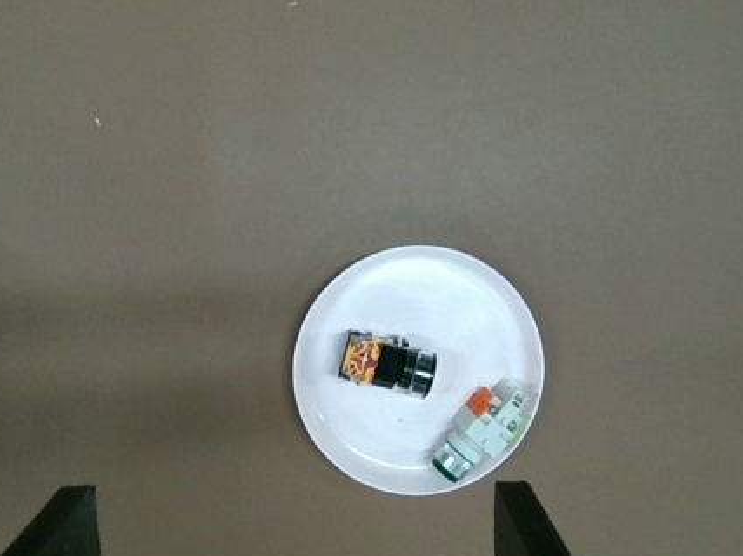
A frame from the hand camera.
Would you need to slide right to line up with the plate at pixel (434, 296)?
=> yes
what depth is the plate at pixel (434, 296) at
Tell me briefly.
=> From the lens, the plate at pixel (434, 296) is about 50 centimetres away.
